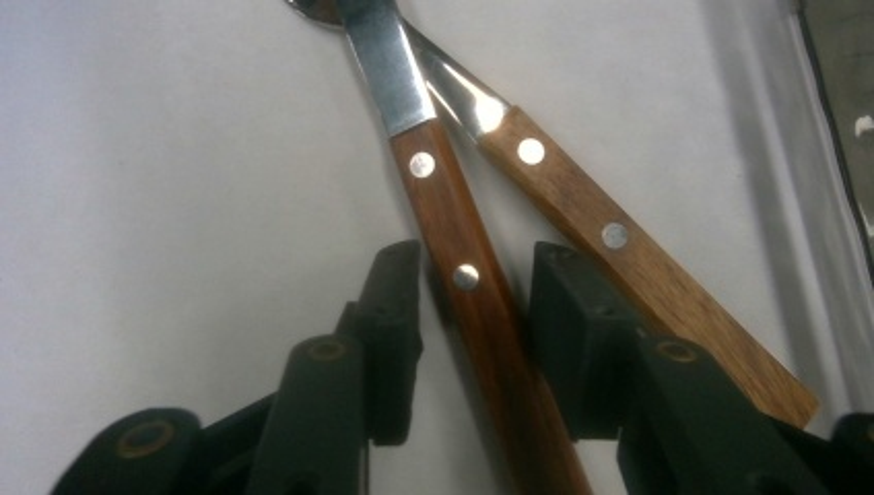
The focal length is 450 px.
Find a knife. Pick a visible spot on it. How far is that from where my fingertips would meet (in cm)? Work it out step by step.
Where the fingertips would meet: at (471, 281), depth ≈ 11.2 cm
Knife: at (520, 403), depth ≈ 8.9 cm
Forward = object depth - fingertip depth = 8.9 - 11.2 = -2.3 cm
Right of the fingertips ≈ 0.8 cm
Down from the fingertips ≈ 2.3 cm
Total distance = sqrt(forward^2 + right^2 + down^2) = sqrt((-2.3)^2 + 0.8^2 + 2.3^2) = 3.3 cm
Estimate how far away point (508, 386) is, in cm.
8.8
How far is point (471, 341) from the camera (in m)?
0.099
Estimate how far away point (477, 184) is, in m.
0.114
